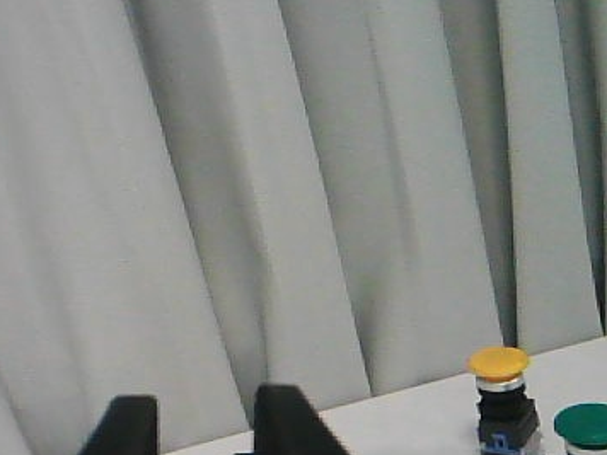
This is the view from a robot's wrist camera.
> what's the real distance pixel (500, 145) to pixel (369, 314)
17.2 centimeters.
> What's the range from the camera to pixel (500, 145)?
67.9 centimeters.
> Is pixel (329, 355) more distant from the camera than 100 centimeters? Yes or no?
No.
